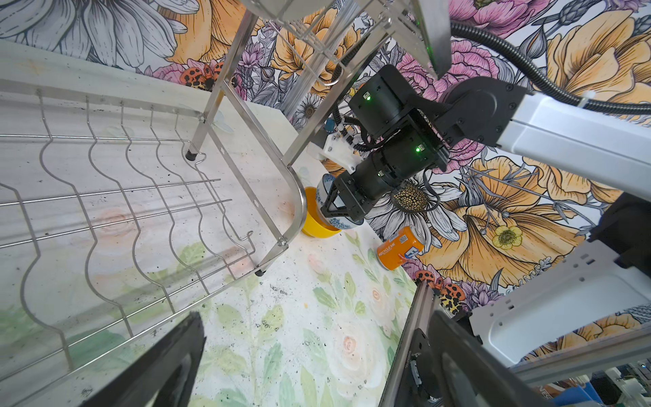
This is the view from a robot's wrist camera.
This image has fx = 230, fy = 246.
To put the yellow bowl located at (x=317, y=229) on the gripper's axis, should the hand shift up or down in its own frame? down
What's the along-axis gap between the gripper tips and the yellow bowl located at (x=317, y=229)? approximately 31.2 centimetres
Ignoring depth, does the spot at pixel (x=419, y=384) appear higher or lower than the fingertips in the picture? lower
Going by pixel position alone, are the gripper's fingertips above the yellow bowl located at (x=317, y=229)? no
